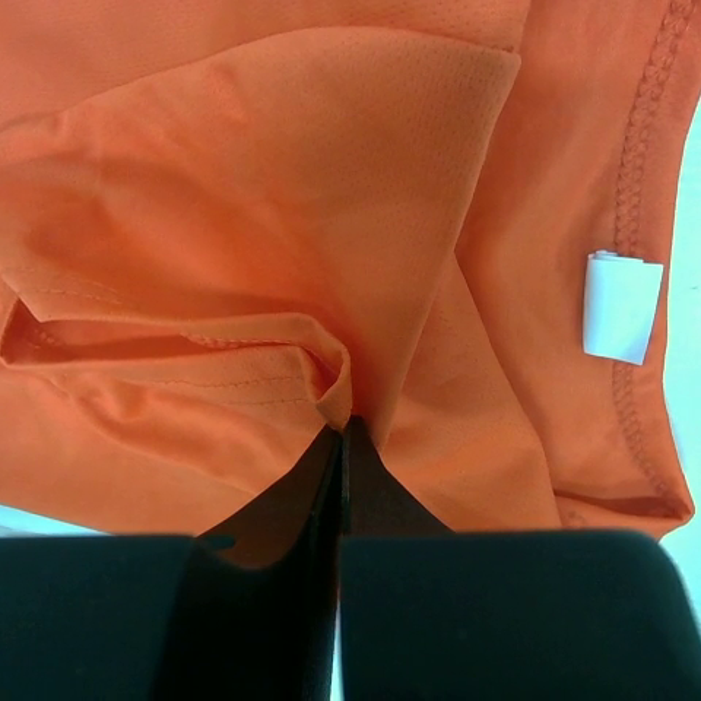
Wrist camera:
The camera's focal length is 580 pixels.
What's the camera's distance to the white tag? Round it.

0.14 meters

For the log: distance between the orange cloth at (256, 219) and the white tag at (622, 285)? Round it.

0.10 meters

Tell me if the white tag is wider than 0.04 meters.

no

